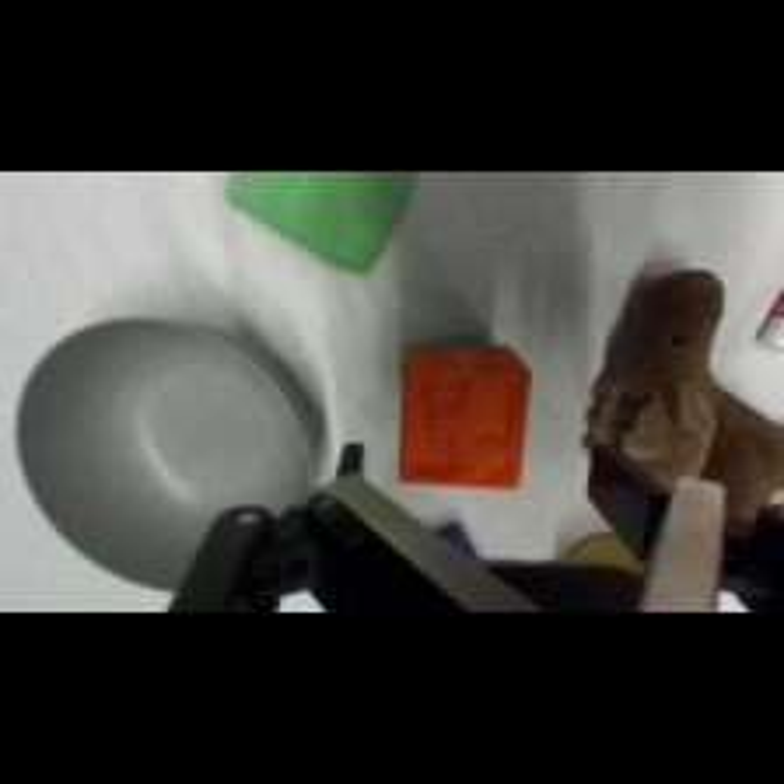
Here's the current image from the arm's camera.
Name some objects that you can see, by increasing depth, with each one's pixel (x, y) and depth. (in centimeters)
1. brown stuffed animal: [659, 400]; 23.1 cm
2. green block: [348, 218]; 23.4 cm
3. yellow round object: [603, 551]; 30.4 cm
4. gray bowl: [134, 435]; 30.4 cm
5. blue block: [456, 533]; 31.7 cm

